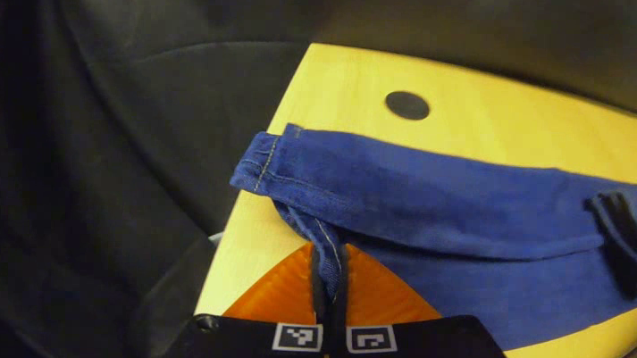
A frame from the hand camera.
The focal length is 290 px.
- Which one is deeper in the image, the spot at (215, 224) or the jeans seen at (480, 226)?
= spot at (215, 224)
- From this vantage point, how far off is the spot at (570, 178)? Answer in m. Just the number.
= 0.224
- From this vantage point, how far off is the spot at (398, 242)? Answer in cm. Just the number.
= 19.0
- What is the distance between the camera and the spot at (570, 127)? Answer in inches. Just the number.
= 11.7
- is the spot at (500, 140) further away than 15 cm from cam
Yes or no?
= yes
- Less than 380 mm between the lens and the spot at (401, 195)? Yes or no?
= yes
